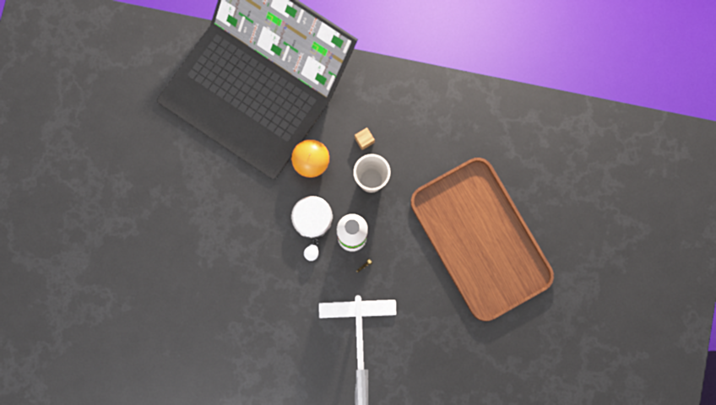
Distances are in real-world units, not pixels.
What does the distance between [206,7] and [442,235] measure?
53.97 inches

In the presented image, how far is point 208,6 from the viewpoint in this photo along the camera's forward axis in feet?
10.925

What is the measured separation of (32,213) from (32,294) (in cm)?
17.1

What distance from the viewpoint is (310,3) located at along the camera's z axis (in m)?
3.332

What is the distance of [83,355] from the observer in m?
2.280

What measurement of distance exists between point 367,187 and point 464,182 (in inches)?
8.19

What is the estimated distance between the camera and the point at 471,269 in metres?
2.307

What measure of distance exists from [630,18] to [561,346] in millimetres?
1411

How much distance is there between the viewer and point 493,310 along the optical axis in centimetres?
229.5

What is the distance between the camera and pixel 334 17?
3326 millimetres

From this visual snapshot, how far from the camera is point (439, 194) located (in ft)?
7.648

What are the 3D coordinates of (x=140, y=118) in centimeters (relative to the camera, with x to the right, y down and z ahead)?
(-47.0, -18.1, 235.7)

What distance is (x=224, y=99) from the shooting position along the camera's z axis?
7.712 ft

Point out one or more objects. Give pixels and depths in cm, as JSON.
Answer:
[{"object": "cup", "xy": [371, 172], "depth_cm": 233.7}, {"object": "laptop", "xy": [260, 78], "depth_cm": 235.8}]

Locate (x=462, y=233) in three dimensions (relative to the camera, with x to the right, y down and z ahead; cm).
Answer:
(22.2, 6.5, 231.9)
